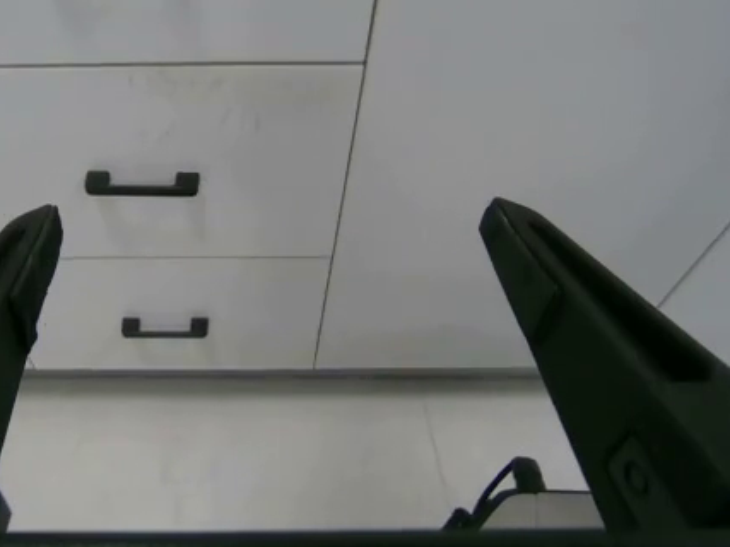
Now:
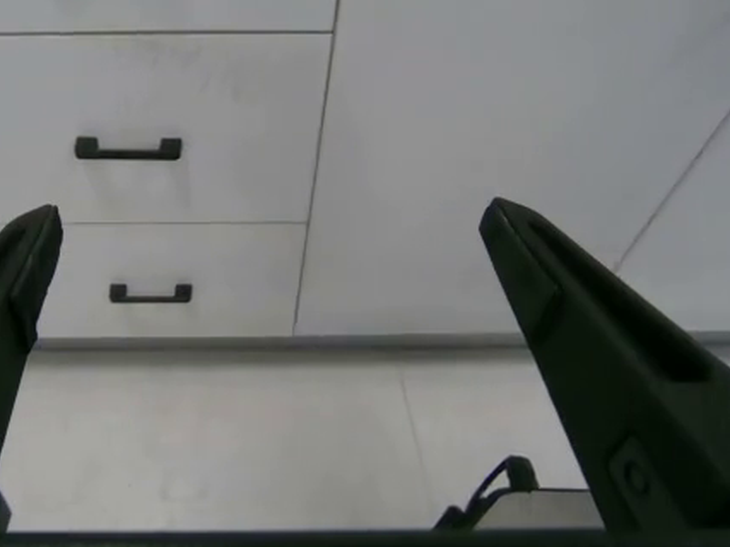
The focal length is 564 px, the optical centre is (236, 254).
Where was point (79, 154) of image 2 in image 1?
[89, 190]
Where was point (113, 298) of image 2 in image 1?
[125, 332]
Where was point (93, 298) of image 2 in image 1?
[104, 331]
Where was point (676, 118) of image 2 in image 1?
out of view
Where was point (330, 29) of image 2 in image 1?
[362, 60]
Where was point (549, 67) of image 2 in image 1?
[599, 99]
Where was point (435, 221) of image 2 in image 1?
[467, 256]
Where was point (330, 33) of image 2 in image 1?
[361, 64]
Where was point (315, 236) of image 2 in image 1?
[339, 271]
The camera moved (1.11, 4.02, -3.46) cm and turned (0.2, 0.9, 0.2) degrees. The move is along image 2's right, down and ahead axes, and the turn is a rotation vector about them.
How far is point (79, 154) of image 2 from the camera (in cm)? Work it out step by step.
Match in image 1: (89, 190)
Lens distortion: small
With the camera's turn undone = (89, 190) rotated by (-0.2, -0.9, -0.2) degrees = (79, 192)
Parallax in y = 192 − 154 = 38 px
Pixels from centre = 192 − 254 = -62 px
Depth = (focal length × move down − pixels from centre × move ahead) / parallax = (564 × 4.02 − (-62) × (-3.46)) / 38 = (2267.28 − 214.52) / 38 = 2052.76 / 38 = 54.0 cm
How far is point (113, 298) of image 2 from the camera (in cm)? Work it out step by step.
Match in image 1: (125, 332)
Lens distortion: small
With the camera's turn undone = (125, 332) rotated by (-0.2, -0.9, -0.2) degrees = (116, 335)
Parallax in y = 335 − 298 = 37 px
Pixels from centre = 335 − 254 = 81 px
Depth = (focal length × move down − pixels from centre × move ahead) / parallax = (564 × 4.02 − 81 × (-3.46)) / 37 = (2267.28 − (-280.26)) / 37 = 2547.54 / 37 = 68.9 cm
